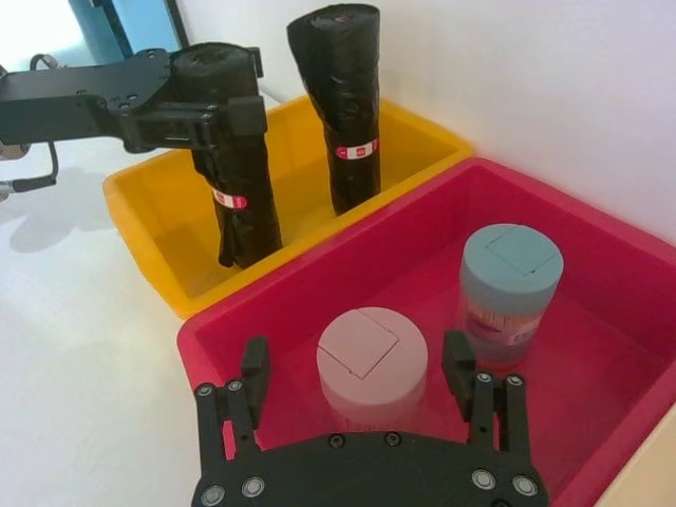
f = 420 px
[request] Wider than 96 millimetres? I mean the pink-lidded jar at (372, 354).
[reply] no
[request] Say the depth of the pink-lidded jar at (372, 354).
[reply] The depth is 184 millimetres.
